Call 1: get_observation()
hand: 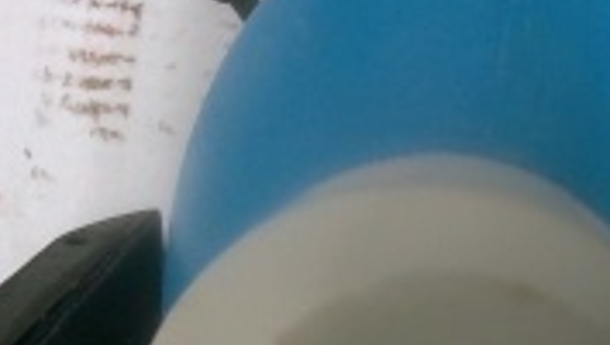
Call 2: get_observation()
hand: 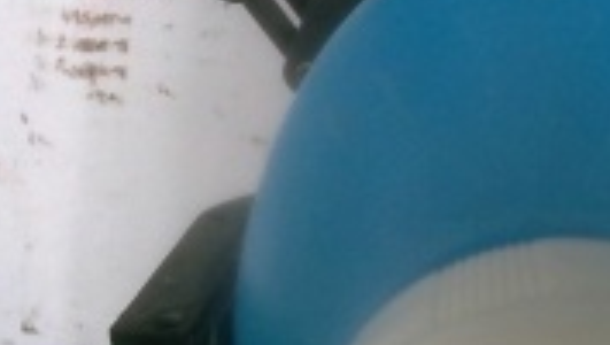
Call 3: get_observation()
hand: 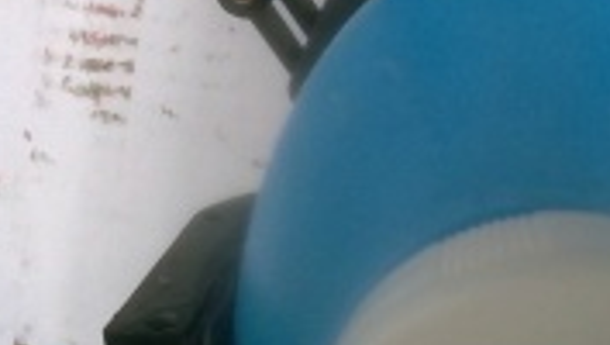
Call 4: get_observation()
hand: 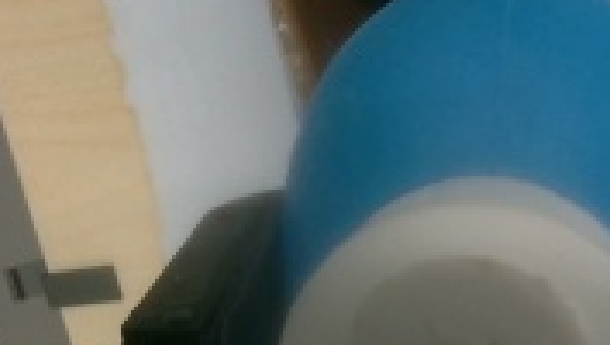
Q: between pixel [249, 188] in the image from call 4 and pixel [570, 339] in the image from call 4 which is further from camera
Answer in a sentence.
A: Of pixel [249, 188] in the image from call 4 and pixel [570, 339] in the image from call 4, the more distant from the viewpoint is pixel [249, 188] in the image from call 4.
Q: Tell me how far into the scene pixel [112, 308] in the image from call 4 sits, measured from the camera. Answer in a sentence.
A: Seen from the camera, pixel [112, 308] in the image from call 4 lies at a depth of 43.3 centimetres.
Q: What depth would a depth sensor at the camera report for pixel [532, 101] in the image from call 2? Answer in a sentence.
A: The z-distance from the camera to pixel [532, 101] in the image from call 2 is 7.2 centimetres.
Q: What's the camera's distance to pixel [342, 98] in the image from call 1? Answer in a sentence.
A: The photo places pixel [342, 98] in the image from call 1 at a depth of 8.3 centimetres.
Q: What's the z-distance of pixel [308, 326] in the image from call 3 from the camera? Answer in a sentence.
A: From where the picture was taken, pixel [308, 326] in the image from call 3 is about 7.3 centimetres away.
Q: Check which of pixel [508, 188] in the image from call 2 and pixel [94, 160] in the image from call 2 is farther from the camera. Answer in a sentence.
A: Comparing how far pixel [508, 188] in the image from call 2 and pixel [94, 160] in the image from call 2 are from the camera, the farther is pixel [94, 160] in the image from call 2.
